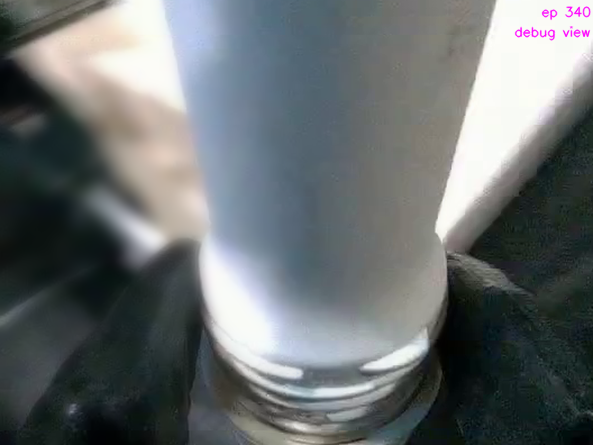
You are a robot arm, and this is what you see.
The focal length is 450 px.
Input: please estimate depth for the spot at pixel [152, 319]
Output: That's 0.069 m.
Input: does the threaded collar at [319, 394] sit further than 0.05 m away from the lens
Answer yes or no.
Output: Yes.
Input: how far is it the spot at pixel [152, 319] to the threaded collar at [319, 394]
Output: The distance is about 0.032 m.
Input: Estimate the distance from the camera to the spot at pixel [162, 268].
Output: It's roughly 0.083 m from the lens.
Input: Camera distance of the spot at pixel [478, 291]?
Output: The depth is 0.081 m.
